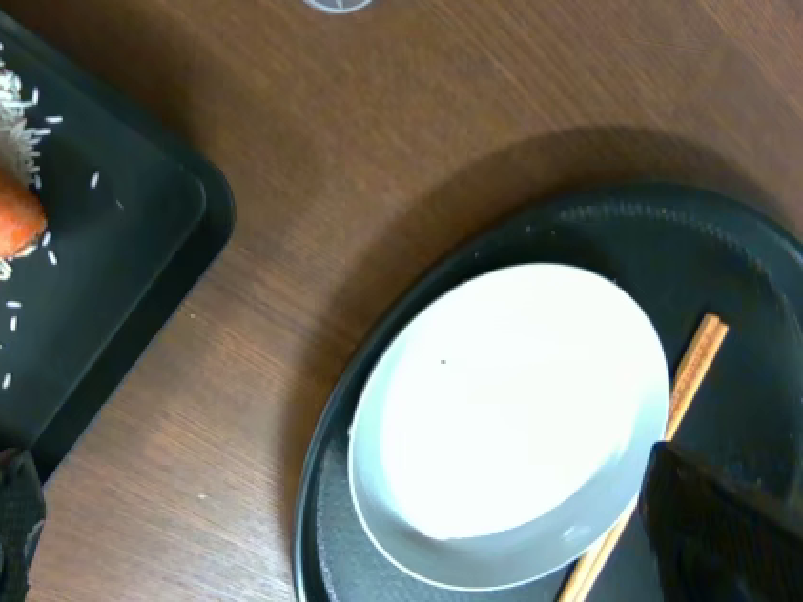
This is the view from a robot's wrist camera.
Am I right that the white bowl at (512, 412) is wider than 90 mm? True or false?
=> True
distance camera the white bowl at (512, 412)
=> 343 mm
